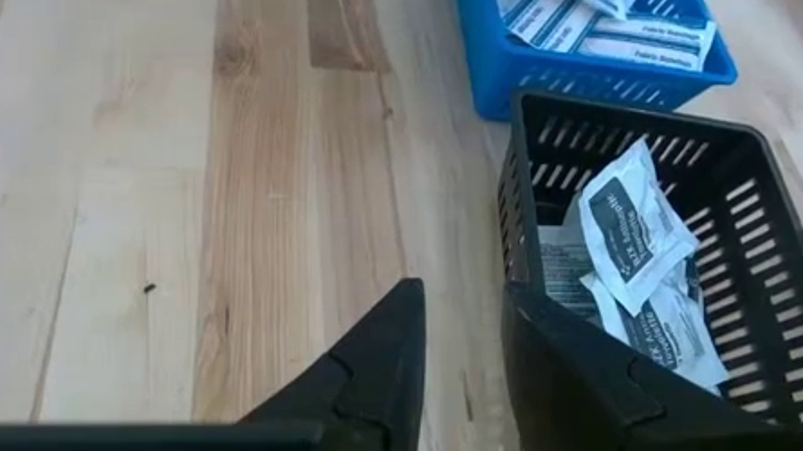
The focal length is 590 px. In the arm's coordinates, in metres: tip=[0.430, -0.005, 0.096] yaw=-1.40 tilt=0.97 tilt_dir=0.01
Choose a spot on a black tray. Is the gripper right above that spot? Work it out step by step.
Black tray: at (769, 219)
Spot straight below the gripper: (372, 434)
Error right in the picture ≈ 0.142 m
Error up in the picture ≈ 0.075 m
Picture right, in the arm's axes = (cos(yaw), sin(yaw)) = (cos(-1.40), sin(-1.40)) = (0.170, -0.985)
Picture up, in the arm's axes = (-sin(yaw), cos(yaw)) = (0.985, 0.170)
Move = error right × picture right + error up × picture up = 0.142 × (0.170, -0.985) + 0.075 × (0.985, 0.170) = (0.098, -0.127) m
Target = tip + move = (0.430, -0.005) + (0.098, -0.127) = (0.528, -0.132) m
Length of the move = √(0.098² + (-0.127)²) = 0.160 m
Lined up (within 0.02 m)? 0.160 ≥ 0.02, so no
